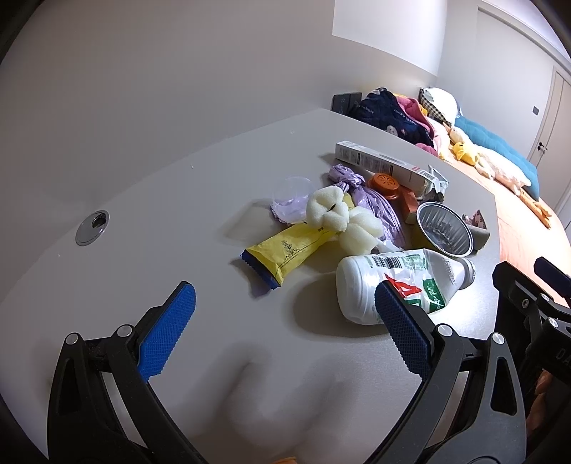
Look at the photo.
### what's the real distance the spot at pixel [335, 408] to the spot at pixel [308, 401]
Around 2.1 centimetres.

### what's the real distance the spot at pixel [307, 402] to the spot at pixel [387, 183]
Around 24.6 centimetres.

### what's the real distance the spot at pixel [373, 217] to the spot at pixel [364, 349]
Around 11.7 centimetres.

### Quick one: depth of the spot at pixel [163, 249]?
Around 20.6 centimetres.

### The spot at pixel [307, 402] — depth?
Around 12.0 centimetres.

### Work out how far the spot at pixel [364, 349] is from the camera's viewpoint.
Around 14.9 centimetres.

